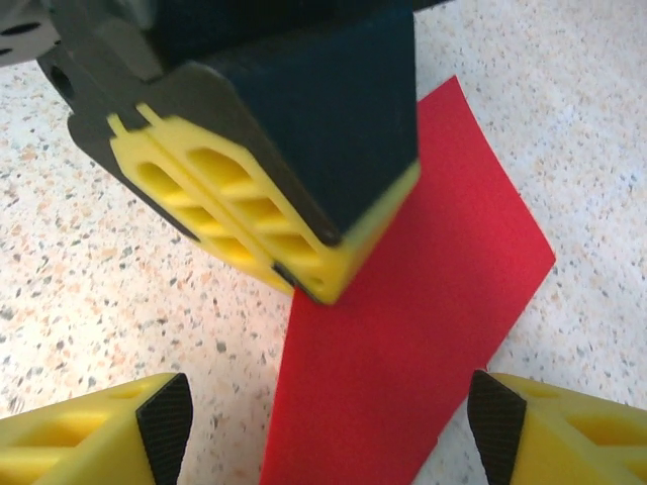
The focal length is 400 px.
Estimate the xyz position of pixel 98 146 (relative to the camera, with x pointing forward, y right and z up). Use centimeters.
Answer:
(7.7, -4.5, 2.0)

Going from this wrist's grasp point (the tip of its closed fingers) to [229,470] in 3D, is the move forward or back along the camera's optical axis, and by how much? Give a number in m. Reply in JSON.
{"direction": "forward", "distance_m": 0.033}

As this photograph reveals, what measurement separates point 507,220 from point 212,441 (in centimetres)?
15.8

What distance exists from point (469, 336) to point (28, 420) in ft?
0.47

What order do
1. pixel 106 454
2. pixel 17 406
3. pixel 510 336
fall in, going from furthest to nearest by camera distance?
pixel 510 336 > pixel 17 406 > pixel 106 454

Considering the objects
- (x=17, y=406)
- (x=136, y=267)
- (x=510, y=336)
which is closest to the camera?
(x=17, y=406)

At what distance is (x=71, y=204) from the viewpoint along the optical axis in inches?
5.97

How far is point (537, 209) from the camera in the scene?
0.21 metres

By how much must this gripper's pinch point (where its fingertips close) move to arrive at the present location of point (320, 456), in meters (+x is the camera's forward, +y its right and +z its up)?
(0.030, -0.003, -0.031)

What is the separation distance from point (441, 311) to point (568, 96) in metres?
0.21

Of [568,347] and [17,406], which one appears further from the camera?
[568,347]

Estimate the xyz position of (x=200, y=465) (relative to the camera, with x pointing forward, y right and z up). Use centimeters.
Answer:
(12.4, -3.9, -6.9)

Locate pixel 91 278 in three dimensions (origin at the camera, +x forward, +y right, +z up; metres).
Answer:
(0.141, -0.084, -0.011)

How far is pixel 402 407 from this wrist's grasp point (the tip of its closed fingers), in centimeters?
5.8

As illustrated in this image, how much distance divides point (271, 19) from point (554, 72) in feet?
0.94

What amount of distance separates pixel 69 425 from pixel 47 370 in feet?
0.23

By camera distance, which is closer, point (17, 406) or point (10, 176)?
point (17, 406)

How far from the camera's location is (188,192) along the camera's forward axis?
0.08m

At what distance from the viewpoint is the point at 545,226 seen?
0.21 metres

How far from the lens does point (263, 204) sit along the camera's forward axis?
0.08 meters

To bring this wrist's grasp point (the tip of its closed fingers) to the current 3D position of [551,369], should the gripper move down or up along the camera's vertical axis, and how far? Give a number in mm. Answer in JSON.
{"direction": "down", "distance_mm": 19}

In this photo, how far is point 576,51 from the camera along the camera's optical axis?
0.972 ft

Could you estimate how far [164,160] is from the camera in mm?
71

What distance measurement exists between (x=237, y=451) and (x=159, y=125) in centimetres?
10.8

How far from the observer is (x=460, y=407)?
0.15 meters

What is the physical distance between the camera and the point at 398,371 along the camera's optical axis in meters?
0.14

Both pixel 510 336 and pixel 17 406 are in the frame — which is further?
pixel 510 336
